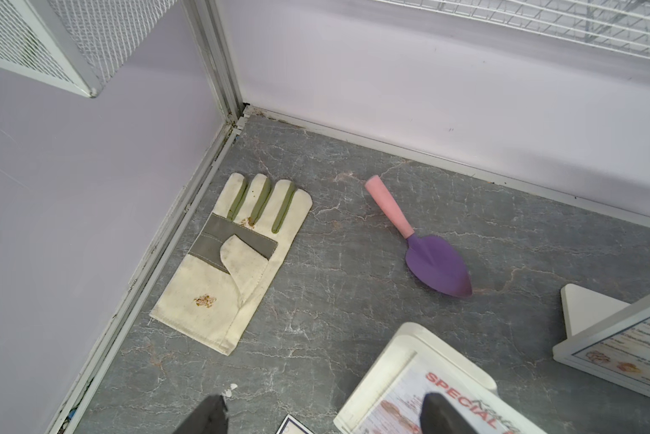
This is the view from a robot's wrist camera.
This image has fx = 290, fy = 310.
### If motion from the purple trowel's position to the glove's position continued one more equal step, would it end up to the right or left of the glove?
left

### To grab the purple trowel from the side while staying clear of the glove, approach from its right or left side, camera's view?
right

